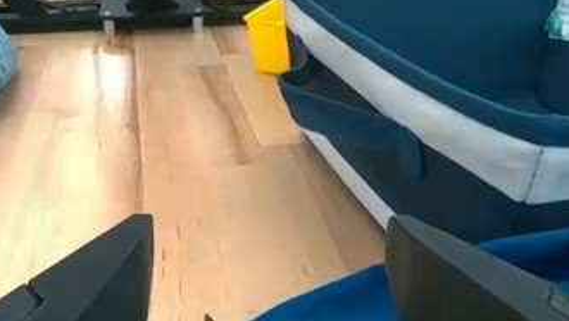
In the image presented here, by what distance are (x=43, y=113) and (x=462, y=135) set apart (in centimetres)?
36.3

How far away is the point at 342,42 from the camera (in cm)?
30.5

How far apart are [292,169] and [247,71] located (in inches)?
7.40

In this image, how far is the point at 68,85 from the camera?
513mm

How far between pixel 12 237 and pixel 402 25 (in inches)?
13.56

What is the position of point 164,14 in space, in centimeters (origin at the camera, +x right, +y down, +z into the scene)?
(-14.6, -17.7, 66.0)

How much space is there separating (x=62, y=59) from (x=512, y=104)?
1.471 ft

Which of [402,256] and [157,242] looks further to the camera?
[157,242]

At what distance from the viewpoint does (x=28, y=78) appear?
0.522m

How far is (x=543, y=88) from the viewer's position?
0.540 metres

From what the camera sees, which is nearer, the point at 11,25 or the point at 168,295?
the point at 168,295

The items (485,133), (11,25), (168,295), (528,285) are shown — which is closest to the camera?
(528,285)

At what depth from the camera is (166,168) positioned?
16.00 inches

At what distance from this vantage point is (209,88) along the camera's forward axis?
52.8cm

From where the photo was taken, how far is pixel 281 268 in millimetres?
324

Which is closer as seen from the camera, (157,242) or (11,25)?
(157,242)

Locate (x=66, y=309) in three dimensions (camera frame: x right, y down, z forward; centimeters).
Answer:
(-2.7, 1.8, 6.6)

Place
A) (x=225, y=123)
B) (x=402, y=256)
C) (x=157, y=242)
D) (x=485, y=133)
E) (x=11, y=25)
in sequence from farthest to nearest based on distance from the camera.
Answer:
(x=11, y=25)
(x=225, y=123)
(x=157, y=242)
(x=485, y=133)
(x=402, y=256)

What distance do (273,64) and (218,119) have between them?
11.0cm

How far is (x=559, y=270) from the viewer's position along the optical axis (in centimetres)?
14.4

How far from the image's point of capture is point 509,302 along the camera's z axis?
71mm

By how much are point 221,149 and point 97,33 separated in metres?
0.304

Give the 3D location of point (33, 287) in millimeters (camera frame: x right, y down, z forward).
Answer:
(-34, 17, 72)
